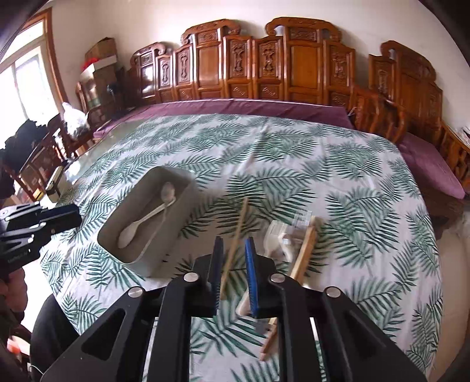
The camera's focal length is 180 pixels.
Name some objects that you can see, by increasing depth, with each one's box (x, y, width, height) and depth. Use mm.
1. gray plastic tray: [97, 167, 102, 110], 223 mm
2. wooden chopstick: [259, 216, 58, 145], 226 mm
3. white plastic fork: [236, 220, 52, 96], 268 mm
4. wooden chopstick: [220, 197, 29, 103], 275 mm
5. white plastic spoon: [118, 182, 58, 67], 345 mm
6. purple seat cushion: [94, 99, 260, 40], 828 mm
7. wooden chair: [87, 105, 22, 28], 1250 mm

